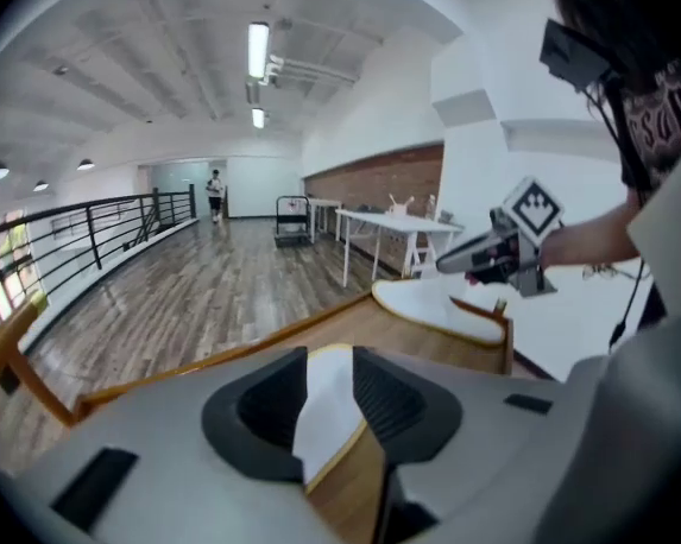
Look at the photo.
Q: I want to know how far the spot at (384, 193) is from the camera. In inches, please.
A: 80.0 in
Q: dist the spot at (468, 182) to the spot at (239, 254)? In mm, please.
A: 2732 mm
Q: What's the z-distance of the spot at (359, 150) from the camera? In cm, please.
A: 214.2 cm
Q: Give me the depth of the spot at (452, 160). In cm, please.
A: 101.9 cm
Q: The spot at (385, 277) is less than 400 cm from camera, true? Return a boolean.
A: True
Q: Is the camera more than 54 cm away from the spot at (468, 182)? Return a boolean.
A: True
